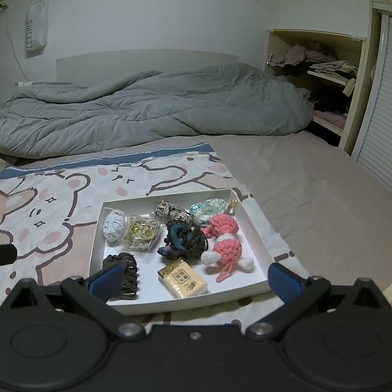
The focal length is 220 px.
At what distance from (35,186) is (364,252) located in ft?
3.222

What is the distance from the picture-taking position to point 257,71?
123.1 centimetres

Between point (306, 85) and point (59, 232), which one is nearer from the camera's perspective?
point (59, 232)

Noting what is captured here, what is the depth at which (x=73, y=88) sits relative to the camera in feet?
3.419

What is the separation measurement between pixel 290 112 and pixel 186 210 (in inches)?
34.25

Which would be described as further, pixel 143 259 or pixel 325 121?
pixel 325 121

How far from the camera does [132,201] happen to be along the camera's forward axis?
51.1 centimetres

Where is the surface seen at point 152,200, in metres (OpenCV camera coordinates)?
(-0.101, 0.011, 0.522)

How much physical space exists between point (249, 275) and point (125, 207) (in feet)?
1.036

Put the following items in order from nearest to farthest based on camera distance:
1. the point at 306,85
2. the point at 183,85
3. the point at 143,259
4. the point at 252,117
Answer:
the point at 143,259 < the point at 252,117 < the point at 183,85 < the point at 306,85

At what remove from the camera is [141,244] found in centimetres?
42.4

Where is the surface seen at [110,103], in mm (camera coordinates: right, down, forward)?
(-428, -470, 1006)

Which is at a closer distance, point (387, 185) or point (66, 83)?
point (387, 185)

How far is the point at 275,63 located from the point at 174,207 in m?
1.358

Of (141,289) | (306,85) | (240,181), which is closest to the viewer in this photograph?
(141,289)

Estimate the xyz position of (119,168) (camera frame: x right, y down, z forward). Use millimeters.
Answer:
(-250, -90, 703)

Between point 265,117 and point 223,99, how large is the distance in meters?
0.237

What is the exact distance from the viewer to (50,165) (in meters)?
0.754

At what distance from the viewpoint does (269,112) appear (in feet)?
3.423

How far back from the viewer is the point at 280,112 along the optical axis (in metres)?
1.049

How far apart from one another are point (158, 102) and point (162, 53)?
503 millimetres

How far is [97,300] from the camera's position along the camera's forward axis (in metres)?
0.065

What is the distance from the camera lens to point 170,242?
1.312 feet
